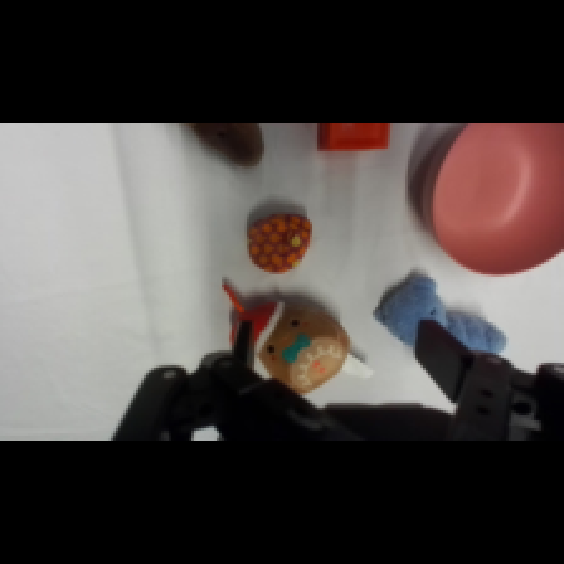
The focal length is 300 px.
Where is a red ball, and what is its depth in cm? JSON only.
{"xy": [280, 240], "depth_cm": 31.1}
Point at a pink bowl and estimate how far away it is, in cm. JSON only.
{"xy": [497, 195], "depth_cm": 34.8}
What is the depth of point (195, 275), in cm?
36.4
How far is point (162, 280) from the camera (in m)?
0.363
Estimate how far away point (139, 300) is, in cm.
37.0
